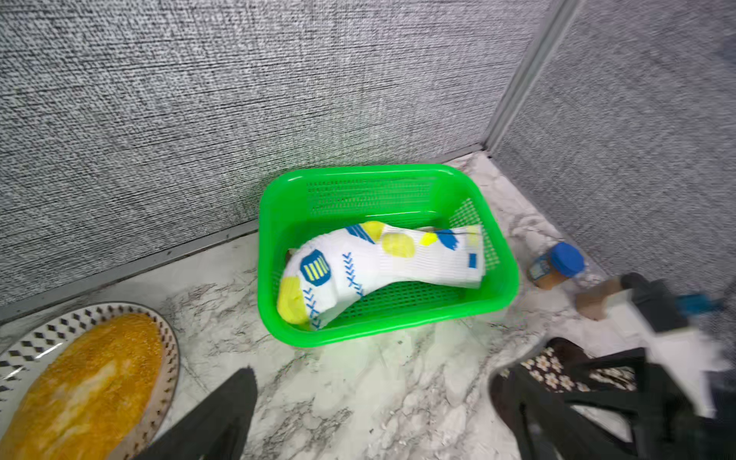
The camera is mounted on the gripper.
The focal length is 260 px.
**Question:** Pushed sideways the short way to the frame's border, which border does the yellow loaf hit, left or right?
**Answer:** left

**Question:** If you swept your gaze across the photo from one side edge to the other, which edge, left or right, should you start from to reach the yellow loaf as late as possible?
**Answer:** right

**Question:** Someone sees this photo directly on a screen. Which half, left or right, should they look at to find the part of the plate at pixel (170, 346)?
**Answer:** left

